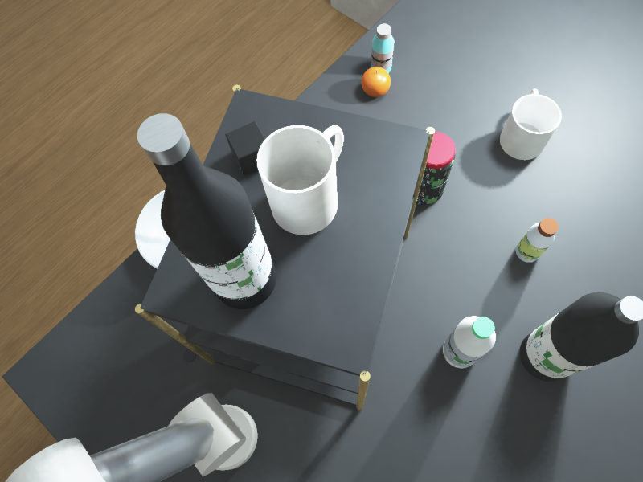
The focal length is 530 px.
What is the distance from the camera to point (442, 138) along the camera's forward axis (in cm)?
92.4

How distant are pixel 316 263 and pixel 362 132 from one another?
0.192 metres

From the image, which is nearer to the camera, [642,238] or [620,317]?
[620,317]

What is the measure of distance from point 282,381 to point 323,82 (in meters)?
0.650

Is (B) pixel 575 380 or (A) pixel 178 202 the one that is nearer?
(A) pixel 178 202

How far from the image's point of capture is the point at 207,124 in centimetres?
211.6

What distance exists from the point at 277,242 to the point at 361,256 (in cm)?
10.2

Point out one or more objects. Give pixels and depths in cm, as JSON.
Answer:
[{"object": "bottle", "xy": [382, 47], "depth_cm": 109.6}, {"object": "mug", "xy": [531, 119], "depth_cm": 108.3}]

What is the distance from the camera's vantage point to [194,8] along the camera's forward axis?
2359mm

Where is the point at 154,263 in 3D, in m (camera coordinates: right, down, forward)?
(-0.308, 0.041, 0.980)

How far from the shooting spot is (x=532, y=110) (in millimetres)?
1059

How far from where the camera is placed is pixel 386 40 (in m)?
1.086

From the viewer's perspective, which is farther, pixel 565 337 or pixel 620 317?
pixel 565 337

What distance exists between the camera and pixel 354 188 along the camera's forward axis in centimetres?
66.4

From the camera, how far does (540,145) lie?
1.028 m

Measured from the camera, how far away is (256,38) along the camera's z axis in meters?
2.275

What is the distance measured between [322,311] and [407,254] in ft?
1.434

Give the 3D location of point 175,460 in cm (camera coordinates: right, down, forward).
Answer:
(-17.9, 27.0, 65.1)
